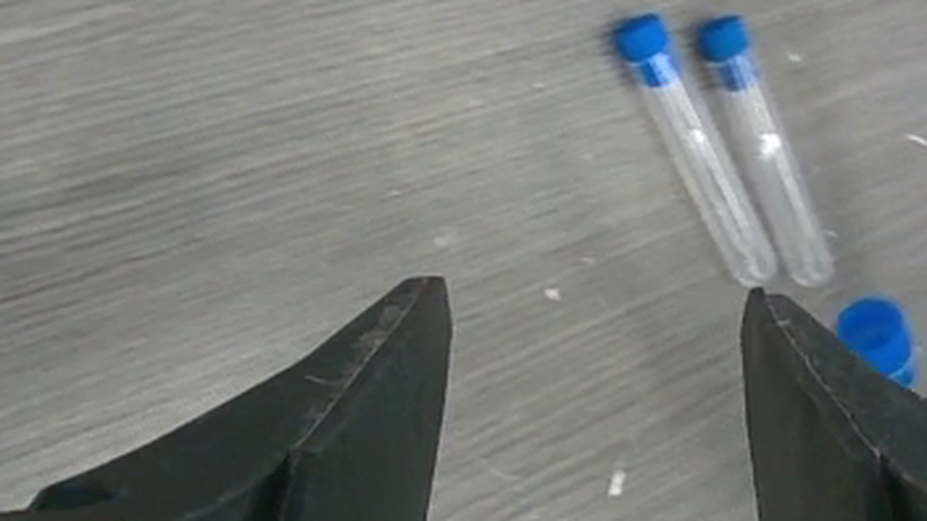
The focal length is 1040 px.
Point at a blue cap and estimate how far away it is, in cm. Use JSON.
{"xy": [873, 324], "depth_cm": 18.6}
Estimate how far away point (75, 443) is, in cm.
20.8
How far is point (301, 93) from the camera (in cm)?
23.0
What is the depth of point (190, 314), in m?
0.22
